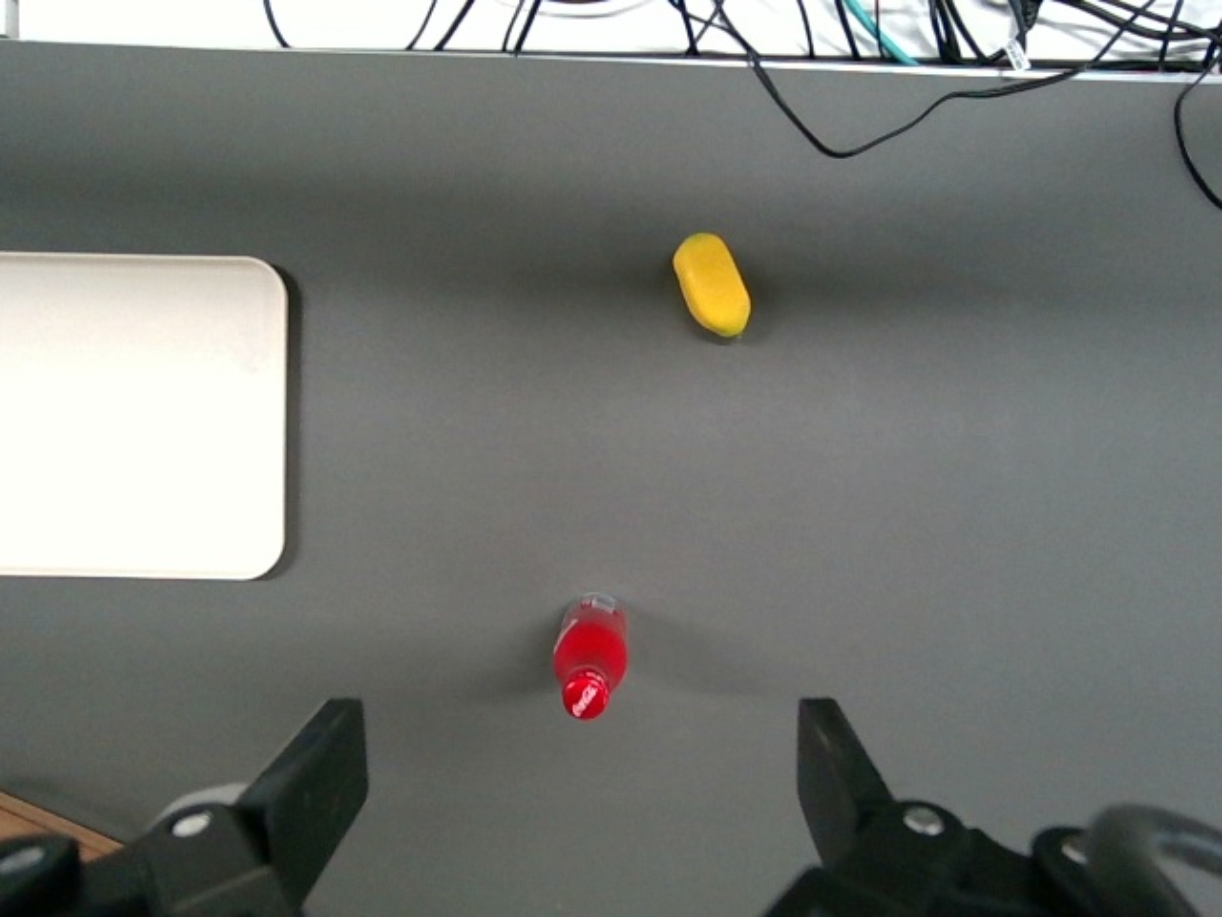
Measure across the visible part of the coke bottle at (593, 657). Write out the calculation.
True size ≈ 5.1 cm
Edges: (552, 657), (627, 657)
Apparent size = 627 − 552 = 75 px
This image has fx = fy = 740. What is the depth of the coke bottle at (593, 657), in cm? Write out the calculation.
Distance from the camera = focal length × true size ÷ apparent size = 740 × 5.1 ÷ 75 = 50.3 cm
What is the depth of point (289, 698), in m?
0.614
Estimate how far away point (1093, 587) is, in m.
0.627
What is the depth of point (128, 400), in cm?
60.7
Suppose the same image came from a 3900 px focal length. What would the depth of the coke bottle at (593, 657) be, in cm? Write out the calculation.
Distance from the camera = focal length × true size ÷ apparent size = 3900 × 5.1 ÷ 75 = 265.2 cm
